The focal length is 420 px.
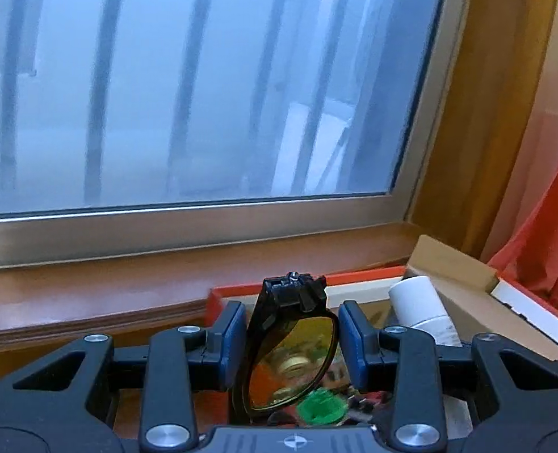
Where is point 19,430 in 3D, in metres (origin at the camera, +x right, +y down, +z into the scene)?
(-0.042, 0.033, 0.054)

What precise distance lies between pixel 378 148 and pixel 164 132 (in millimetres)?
329

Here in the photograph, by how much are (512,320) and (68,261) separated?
0.533 m

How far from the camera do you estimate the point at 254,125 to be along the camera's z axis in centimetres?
49.2

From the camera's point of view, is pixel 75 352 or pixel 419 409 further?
pixel 75 352

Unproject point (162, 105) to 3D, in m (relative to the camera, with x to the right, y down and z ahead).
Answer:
(-0.122, -0.124, 0.417)

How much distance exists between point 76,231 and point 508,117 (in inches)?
23.30

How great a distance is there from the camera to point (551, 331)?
0.511 meters

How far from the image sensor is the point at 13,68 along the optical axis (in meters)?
0.311

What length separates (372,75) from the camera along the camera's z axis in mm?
552

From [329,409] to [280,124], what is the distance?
0.333 meters

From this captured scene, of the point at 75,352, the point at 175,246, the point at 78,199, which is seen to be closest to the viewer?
the point at 75,352

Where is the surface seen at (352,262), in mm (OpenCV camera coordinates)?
(89, 44, 512)

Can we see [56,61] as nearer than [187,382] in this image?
No

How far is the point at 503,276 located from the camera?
60.8 centimetres

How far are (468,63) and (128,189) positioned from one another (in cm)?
51.1

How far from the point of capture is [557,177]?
2.254 feet

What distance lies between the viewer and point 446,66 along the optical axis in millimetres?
579

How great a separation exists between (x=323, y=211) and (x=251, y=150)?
133mm

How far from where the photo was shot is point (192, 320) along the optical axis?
36.5 centimetres

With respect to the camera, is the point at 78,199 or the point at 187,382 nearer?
the point at 187,382

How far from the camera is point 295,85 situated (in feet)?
1.630

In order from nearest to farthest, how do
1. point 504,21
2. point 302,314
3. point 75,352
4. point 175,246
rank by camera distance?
point 75,352
point 302,314
point 175,246
point 504,21
